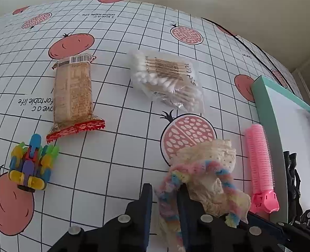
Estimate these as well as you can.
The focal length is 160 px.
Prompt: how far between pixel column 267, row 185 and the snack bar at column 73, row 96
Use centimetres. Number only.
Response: 21.7

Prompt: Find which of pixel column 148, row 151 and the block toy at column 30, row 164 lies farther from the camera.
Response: pixel column 148, row 151

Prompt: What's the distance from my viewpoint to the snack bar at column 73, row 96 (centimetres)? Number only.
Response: 13.2

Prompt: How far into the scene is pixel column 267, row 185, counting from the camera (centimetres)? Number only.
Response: 13.4

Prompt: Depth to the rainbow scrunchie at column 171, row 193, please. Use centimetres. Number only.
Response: 10.8

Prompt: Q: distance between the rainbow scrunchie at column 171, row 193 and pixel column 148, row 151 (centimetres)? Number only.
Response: 5.1

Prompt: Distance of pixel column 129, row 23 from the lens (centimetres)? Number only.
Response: 24.5

